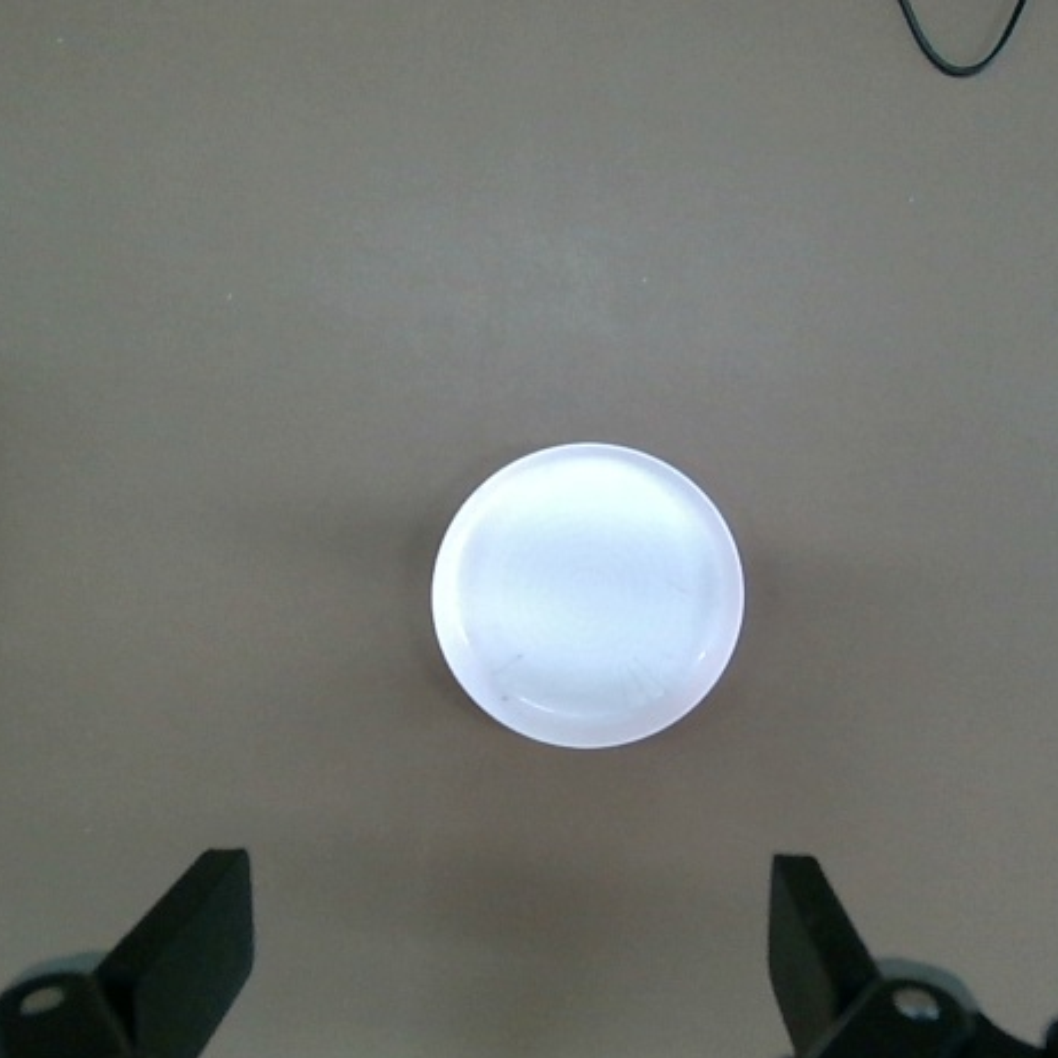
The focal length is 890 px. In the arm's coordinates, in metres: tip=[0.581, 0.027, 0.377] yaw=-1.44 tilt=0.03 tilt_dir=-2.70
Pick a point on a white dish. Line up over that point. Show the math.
White dish: at (585, 589)
Spot straight below the gripper: (549, 565)
Offset right in the picture ≈ 0.021 m
Offset up in the picture ≈ -0.016 m
Picture right, in the arm's axes = (cos(yaw), sin(yaw)) = (cos(-1.44), sin(-1.44)) = (0.130, -0.991)
Picture up, in the arm's axes = (-sin(yaw), cos(yaw)) = (0.991, 0.130)
Move = offset right × picture right + offset up × picture up = 0.021 × (0.130, -0.991) + (-0.016) × (0.991, 0.130) = (-0.013, -0.023) m
Goal = tip + move = (0.581, 0.027) + (-0.013, -0.023) = (0.568, 0.004) m
Distance to move = √((-0.013)² + (-0.023)²) = 0.026 m
Lined up to begin with (within 0.02 m)? 0.026 ≥ 0.02, so no
